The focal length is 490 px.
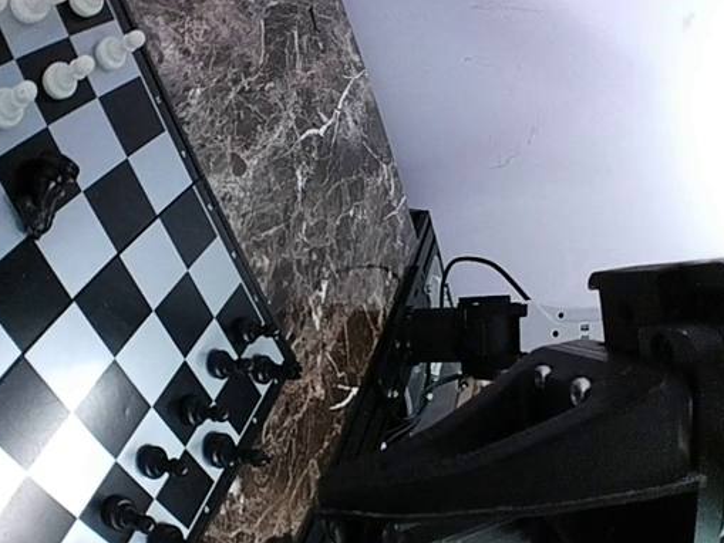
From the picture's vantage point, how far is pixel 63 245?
0.548 feet

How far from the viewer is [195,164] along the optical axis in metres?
0.245

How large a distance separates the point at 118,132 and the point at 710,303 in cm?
22.4

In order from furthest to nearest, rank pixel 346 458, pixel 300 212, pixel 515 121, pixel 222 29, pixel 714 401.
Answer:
pixel 515 121, pixel 346 458, pixel 300 212, pixel 222 29, pixel 714 401

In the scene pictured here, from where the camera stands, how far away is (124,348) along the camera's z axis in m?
0.193

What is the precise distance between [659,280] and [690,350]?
2.6cm

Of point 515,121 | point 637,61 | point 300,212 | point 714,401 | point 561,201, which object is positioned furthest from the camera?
point 561,201

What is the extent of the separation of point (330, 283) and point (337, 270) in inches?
0.79

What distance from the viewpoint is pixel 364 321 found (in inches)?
18.63

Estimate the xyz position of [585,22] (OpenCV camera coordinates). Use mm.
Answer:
(268, -296, 489)

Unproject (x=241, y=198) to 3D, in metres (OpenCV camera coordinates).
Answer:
(-0.077, -0.048, 0.306)

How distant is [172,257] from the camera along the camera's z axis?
22.6cm

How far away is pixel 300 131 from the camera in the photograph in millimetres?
386

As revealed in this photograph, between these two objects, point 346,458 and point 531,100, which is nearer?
point 346,458

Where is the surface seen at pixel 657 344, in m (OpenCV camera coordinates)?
(0.063, 0.015, 0.091)

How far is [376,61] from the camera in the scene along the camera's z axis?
587 millimetres

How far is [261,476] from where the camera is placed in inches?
11.80

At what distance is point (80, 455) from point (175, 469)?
0.042 meters

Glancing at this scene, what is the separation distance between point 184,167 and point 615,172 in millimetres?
571

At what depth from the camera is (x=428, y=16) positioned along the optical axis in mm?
536

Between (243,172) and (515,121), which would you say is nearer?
(243,172)

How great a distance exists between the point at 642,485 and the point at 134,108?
0.236 metres

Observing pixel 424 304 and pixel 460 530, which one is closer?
pixel 460 530
